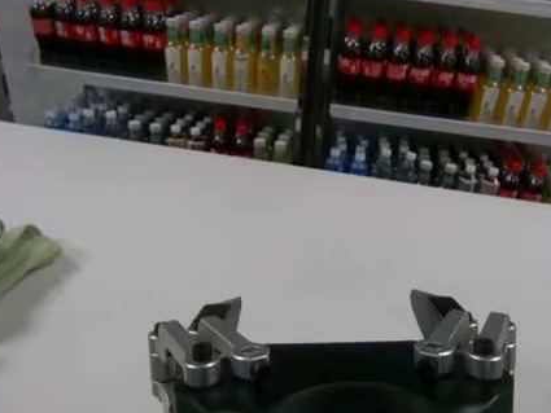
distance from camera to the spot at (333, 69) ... 1.28 m.
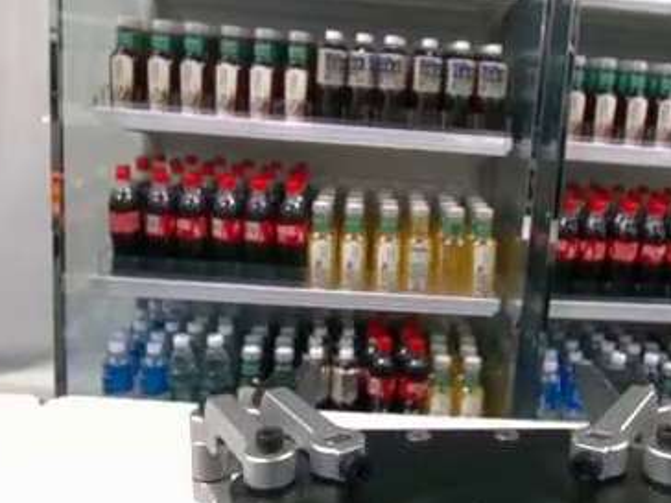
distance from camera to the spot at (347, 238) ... 1.34 m.
